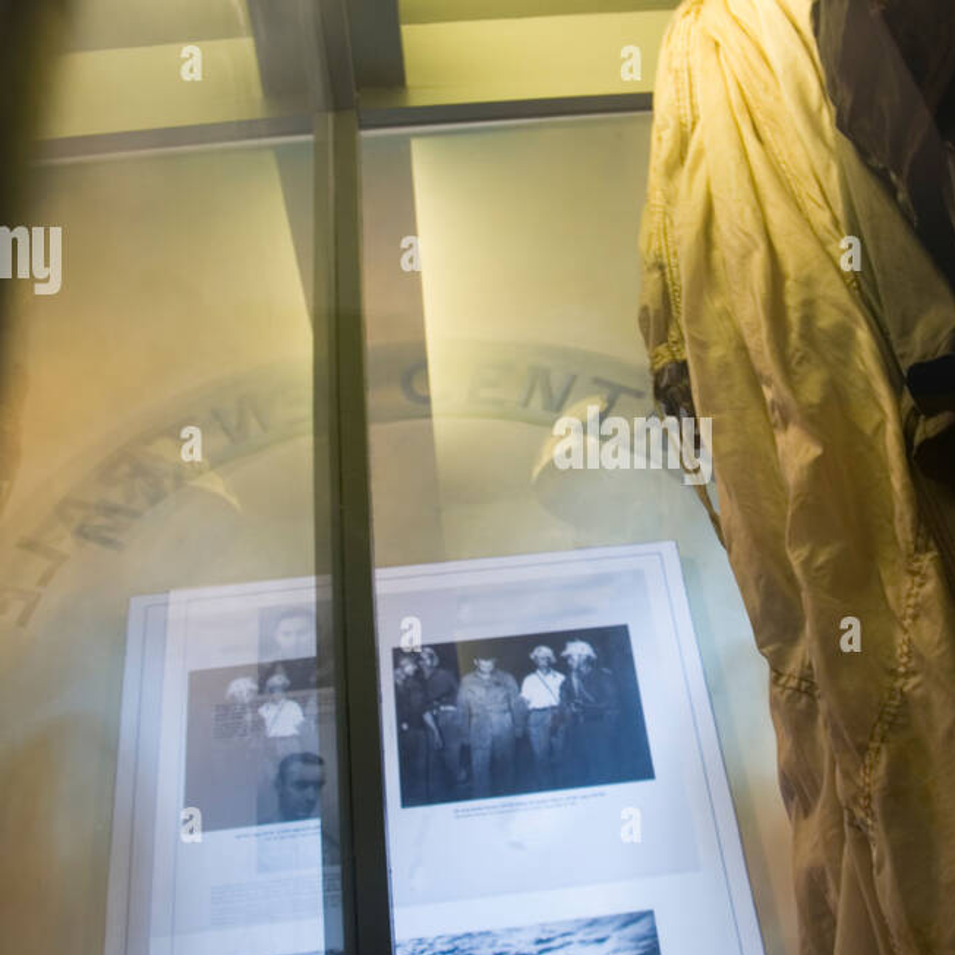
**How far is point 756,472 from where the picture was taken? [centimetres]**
92.1

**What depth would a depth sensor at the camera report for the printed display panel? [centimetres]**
90.3

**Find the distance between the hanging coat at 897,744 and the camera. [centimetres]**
77.0

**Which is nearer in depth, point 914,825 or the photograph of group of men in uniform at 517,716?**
point 914,825

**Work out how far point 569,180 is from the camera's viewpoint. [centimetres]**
130.3

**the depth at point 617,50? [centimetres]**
133.3

